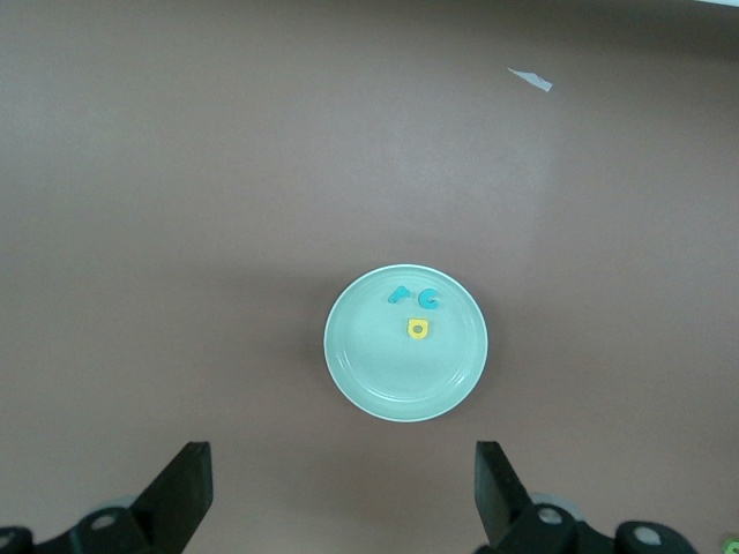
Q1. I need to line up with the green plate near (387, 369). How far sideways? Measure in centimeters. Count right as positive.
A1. 2.8

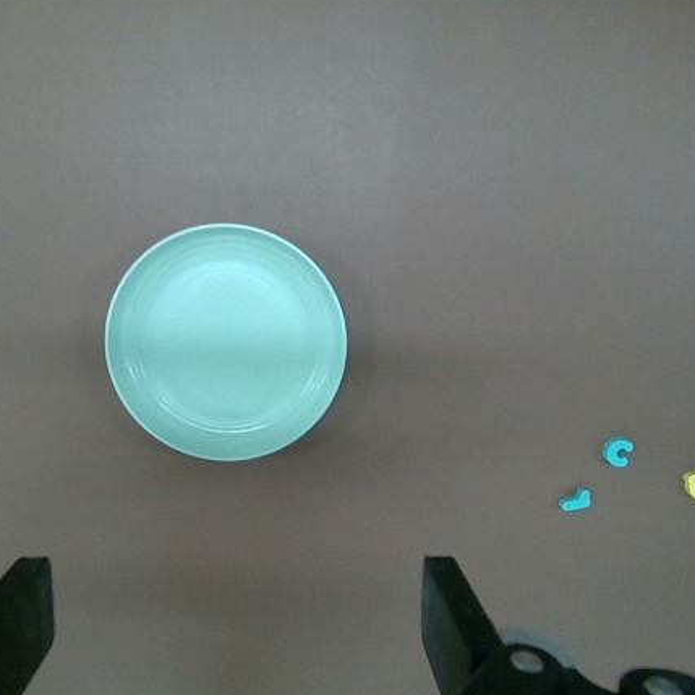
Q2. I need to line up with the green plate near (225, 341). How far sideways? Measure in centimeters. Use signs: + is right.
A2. -3.5

